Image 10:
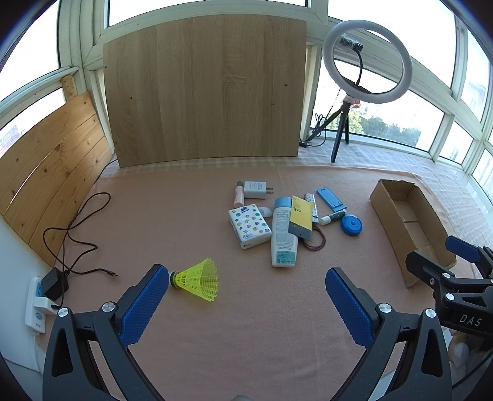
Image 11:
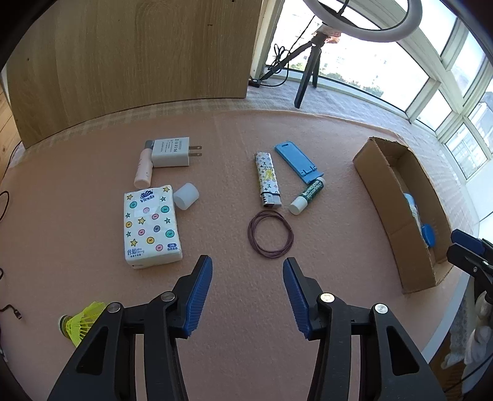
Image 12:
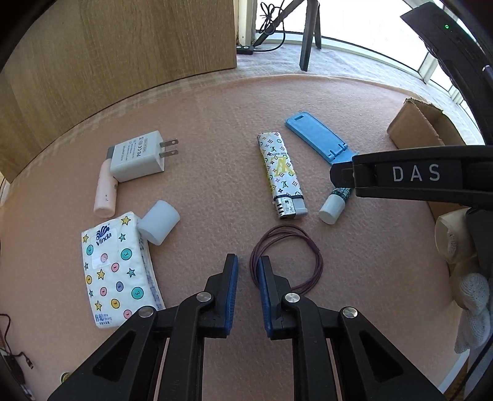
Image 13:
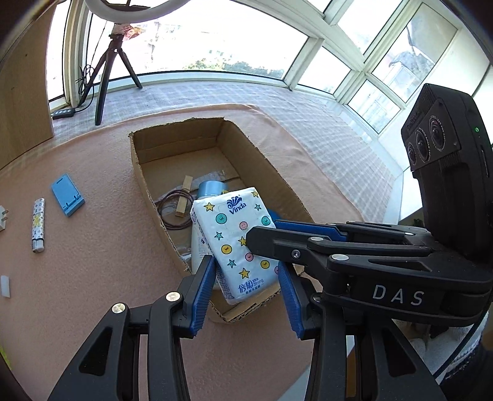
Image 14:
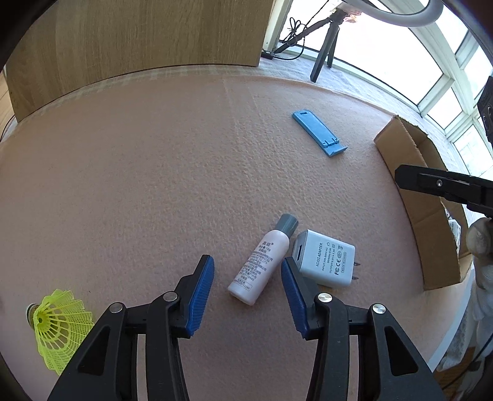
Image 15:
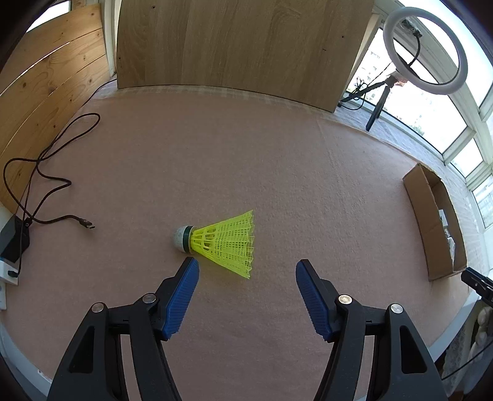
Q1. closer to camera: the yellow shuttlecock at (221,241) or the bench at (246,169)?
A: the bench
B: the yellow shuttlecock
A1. B

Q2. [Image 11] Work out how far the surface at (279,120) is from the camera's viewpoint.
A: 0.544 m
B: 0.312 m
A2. B

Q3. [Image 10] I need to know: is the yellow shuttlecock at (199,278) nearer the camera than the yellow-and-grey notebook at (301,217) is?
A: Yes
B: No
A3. A

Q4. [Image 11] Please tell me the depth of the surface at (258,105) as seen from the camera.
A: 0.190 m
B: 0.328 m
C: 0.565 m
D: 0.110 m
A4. B

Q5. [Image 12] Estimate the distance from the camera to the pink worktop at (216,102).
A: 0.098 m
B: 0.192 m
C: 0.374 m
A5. B

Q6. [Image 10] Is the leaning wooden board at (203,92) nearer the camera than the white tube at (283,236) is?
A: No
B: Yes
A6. A

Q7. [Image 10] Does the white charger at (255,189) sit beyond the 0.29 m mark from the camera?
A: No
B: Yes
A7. B

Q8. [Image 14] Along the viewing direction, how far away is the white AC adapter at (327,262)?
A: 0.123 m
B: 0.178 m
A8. A

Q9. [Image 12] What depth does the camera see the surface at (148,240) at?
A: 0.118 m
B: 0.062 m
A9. A

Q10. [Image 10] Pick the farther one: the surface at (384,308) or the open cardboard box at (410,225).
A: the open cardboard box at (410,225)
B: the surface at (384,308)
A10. A

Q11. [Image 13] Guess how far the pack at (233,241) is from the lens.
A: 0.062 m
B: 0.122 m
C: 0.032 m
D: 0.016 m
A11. B

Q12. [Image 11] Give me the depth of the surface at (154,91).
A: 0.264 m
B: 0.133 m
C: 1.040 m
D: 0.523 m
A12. A

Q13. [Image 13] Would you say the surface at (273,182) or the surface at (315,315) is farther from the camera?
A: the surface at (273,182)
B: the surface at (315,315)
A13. A

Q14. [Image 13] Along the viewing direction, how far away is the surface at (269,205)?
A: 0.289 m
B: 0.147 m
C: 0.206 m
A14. A

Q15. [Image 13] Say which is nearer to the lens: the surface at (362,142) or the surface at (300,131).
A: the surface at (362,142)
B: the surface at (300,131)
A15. B

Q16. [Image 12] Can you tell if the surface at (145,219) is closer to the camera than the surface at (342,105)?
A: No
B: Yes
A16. B

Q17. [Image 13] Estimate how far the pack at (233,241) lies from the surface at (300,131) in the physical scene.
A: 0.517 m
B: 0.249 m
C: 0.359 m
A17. A

